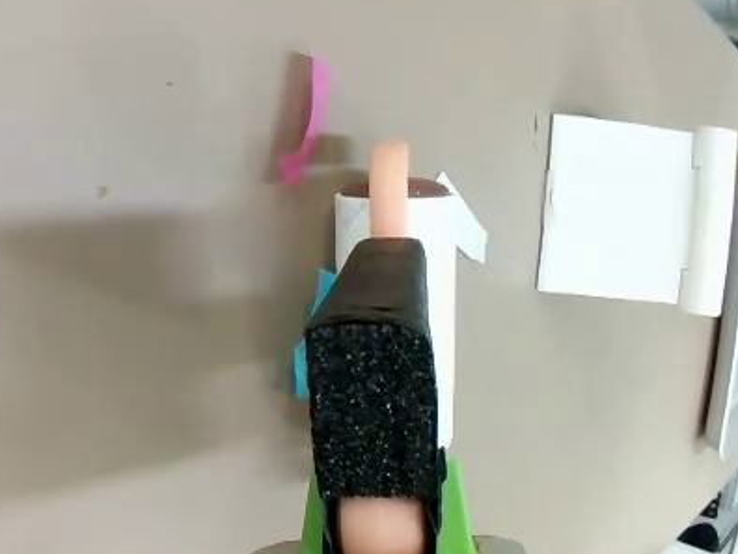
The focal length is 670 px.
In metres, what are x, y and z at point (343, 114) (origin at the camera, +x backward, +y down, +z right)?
(-0.259, -0.064, -0.010)

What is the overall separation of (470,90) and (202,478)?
214 mm

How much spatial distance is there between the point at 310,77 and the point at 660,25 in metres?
0.375

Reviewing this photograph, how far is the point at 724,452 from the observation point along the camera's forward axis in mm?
718

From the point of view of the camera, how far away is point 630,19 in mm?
444

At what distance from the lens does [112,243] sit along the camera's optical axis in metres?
0.198

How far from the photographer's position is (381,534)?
0.103m

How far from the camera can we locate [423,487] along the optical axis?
0.335ft

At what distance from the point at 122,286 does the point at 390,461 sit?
0.430 ft

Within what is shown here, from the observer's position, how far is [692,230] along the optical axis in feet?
1.172

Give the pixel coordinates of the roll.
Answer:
(438, 271)

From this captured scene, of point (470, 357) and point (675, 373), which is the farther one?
point (675, 373)

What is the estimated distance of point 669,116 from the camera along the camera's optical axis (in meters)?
0.516

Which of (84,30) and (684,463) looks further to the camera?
(684,463)

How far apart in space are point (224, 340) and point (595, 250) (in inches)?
9.12

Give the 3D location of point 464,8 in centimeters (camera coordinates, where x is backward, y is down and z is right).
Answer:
(-30.5, -12.9, 4.7)

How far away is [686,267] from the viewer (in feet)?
1.187

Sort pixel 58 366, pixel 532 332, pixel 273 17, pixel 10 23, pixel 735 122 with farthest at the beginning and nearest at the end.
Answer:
pixel 735 122 → pixel 532 332 → pixel 273 17 → pixel 58 366 → pixel 10 23
